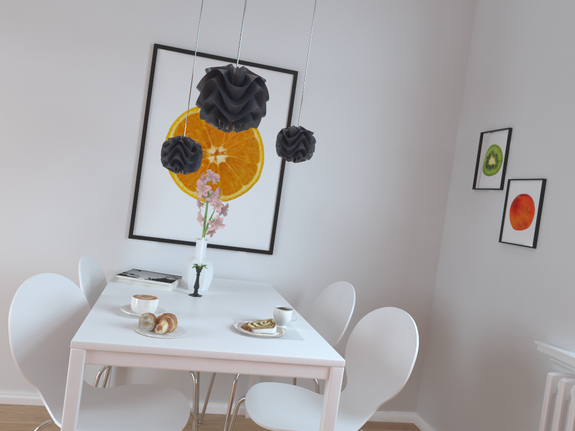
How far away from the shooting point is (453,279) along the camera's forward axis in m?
2.88

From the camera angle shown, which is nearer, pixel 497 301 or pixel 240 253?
pixel 497 301

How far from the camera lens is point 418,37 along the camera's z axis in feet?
9.74

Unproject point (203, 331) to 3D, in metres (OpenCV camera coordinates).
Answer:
(-0.23, 0.41, 1.69)

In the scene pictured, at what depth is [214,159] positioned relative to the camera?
2755mm

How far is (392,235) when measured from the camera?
118 inches

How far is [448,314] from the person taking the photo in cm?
289

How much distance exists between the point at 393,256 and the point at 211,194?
4.11 feet

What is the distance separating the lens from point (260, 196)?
2.82 metres

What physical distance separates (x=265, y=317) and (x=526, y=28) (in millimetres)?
1978

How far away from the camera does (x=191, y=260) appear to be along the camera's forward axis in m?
2.35

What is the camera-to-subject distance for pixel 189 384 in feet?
9.18

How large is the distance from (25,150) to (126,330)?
4.77ft

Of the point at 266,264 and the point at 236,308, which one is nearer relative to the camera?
the point at 236,308

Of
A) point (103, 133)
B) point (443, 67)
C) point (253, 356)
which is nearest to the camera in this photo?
point (253, 356)

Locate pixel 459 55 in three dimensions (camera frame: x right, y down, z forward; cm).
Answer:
(114, -94, 303)

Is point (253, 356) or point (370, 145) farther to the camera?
point (370, 145)

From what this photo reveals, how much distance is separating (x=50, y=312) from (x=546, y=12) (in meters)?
2.59

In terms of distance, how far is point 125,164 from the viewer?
8.76 ft

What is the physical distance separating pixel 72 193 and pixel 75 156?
0.20 m

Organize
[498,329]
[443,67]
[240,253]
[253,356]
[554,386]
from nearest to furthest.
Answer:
[253,356] → [554,386] → [498,329] → [240,253] → [443,67]

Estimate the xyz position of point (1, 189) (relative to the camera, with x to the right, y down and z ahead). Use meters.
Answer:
(-1.39, -0.11, 2.56)

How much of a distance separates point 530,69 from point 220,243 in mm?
1836
